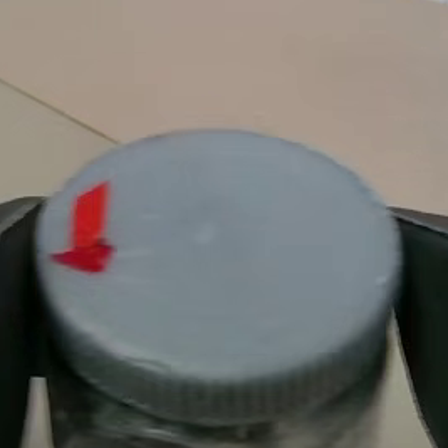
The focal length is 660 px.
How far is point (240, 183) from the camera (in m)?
0.093
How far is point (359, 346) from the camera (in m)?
0.074
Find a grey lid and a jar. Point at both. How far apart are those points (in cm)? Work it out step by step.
Grey lid: pixel (235, 307), depth ≈ 7.6 cm
Jar: pixel (217, 265), depth ≈ 8.1 cm
Difference in the image plane ≈ 0.4 cm
Depth difference = 8.1 - 7.6 = 0.5 cm
Straight-line distance = sqrt(difference in the image plane^2 + depth difference^2) = sqrt(0.4^2 + 0.5^2) = 0.6 cm
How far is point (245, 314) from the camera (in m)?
0.075
